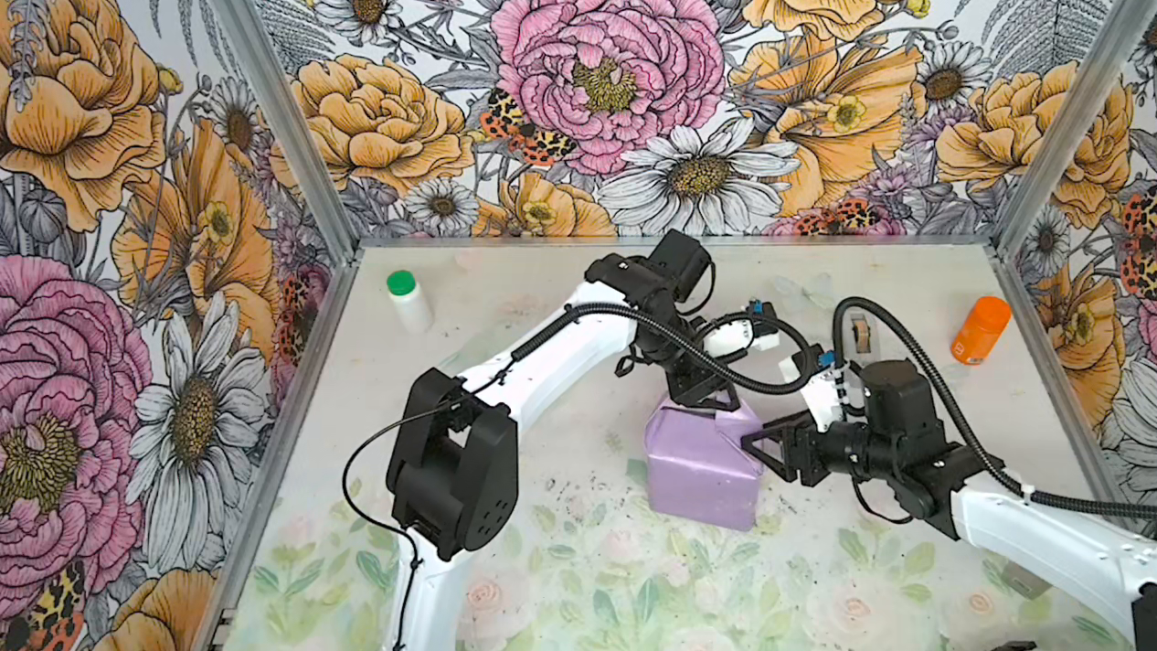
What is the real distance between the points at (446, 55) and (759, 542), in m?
0.81
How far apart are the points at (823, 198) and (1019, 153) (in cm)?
32.3
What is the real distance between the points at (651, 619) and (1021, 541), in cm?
44.6
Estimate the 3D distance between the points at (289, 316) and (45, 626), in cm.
53.2
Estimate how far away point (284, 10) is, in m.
0.96
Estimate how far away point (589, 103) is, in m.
1.08
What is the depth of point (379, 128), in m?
1.11
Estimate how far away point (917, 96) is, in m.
1.07
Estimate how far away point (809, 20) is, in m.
0.98
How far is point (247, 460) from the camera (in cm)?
98.1
